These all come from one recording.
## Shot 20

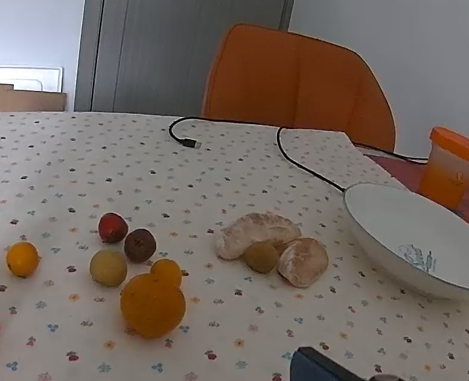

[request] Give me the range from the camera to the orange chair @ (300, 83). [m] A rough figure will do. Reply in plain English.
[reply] Seen from the camera, the orange chair @ (300, 83) lies at a depth of 0.99 m.
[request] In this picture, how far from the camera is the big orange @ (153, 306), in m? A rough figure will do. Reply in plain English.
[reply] Relative to the camera, the big orange @ (153, 306) sits at a depth of 0.27 m.
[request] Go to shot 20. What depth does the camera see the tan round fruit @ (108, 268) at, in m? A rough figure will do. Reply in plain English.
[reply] The camera is separated from the tan round fruit @ (108, 268) by 0.31 m.
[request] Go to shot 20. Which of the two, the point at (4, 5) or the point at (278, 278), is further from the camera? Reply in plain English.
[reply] Of the point at (4, 5) and the point at (278, 278), the camera is farther from the point at (4, 5).
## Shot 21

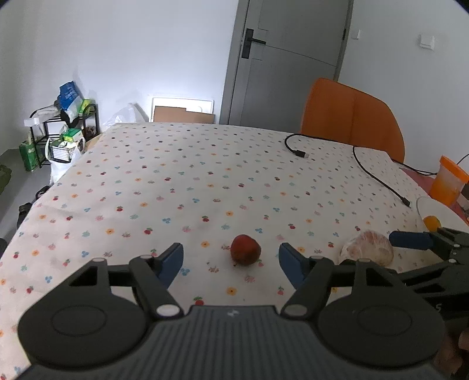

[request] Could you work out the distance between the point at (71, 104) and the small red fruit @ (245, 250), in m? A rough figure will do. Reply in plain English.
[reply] The estimated distance from the small red fruit @ (245, 250) to the point at (71, 104) is 1.67 m.
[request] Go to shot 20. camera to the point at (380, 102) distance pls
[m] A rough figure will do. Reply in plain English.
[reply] Seen from the camera, the point at (380, 102) lies at a depth of 1.00 m.
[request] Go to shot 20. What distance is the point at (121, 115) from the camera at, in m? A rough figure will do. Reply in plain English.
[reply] In camera coordinates, the point at (121, 115) has a depth of 0.65 m.
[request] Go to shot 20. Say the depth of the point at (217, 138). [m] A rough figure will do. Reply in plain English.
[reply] The point at (217, 138) has a depth from the camera of 0.65 m.
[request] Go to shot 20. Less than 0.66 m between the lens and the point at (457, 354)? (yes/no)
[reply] yes
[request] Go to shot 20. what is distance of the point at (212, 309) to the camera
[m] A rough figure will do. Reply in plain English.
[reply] The point at (212, 309) sits 0.32 m from the camera.
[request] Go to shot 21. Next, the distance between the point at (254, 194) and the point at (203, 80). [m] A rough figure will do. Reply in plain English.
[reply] The distance from the point at (254, 194) to the point at (203, 80) is 1.43 m.
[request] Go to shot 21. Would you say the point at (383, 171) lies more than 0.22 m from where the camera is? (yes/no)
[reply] yes
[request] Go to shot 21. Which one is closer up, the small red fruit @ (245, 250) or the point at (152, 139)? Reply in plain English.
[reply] Of the small red fruit @ (245, 250) and the point at (152, 139), the one in front from the camera's view is the small red fruit @ (245, 250).
